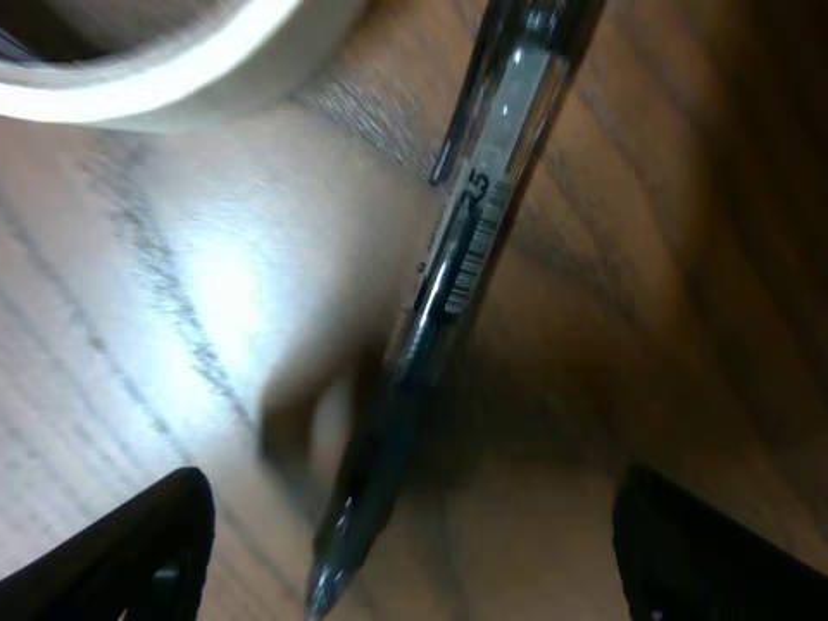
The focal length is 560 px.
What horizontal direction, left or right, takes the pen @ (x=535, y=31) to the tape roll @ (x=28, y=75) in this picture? left
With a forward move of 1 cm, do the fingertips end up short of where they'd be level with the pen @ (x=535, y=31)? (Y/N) Y.
